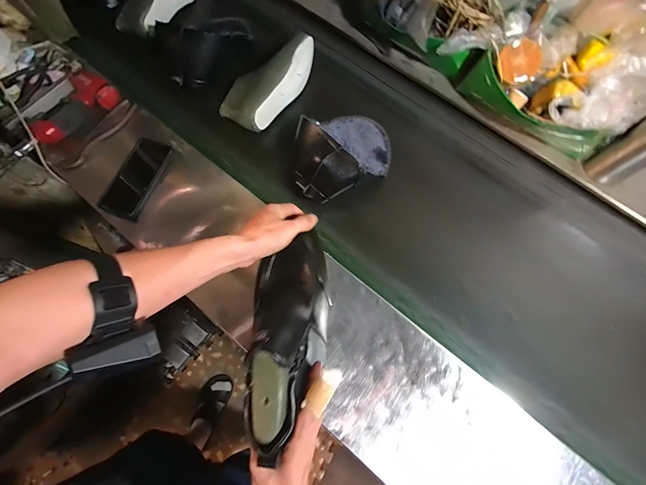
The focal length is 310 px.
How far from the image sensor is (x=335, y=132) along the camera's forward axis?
27.02 inches

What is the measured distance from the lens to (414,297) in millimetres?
617

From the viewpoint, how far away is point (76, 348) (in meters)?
0.26

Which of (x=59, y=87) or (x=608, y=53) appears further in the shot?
(x=59, y=87)

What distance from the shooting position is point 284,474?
0.36 m

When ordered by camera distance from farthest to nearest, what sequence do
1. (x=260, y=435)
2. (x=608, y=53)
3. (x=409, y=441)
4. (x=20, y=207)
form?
(x=20, y=207) > (x=608, y=53) > (x=409, y=441) > (x=260, y=435)

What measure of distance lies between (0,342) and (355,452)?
466mm

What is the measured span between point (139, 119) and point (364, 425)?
78.0 centimetres

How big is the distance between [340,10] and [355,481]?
1512mm

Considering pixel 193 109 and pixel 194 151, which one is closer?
pixel 194 151

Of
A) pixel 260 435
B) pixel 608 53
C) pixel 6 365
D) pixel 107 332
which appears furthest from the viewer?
pixel 608 53

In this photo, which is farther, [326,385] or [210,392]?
[210,392]

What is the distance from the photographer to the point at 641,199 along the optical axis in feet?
2.13

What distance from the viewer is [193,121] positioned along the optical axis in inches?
30.19

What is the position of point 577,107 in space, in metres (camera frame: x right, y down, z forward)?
(0.476, -0.253, 0.580)

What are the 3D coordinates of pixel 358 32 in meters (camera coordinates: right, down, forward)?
(0.091, -0.535, 0.788)

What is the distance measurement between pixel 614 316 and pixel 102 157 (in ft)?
3.97

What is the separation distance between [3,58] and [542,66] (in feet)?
4.29

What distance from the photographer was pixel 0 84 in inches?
29.23

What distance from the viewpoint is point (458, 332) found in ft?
1.93

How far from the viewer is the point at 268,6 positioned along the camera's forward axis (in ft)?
3.00

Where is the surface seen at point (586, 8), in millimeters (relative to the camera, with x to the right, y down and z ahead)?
(530, -471, 623)

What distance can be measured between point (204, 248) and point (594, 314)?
0.86 metres
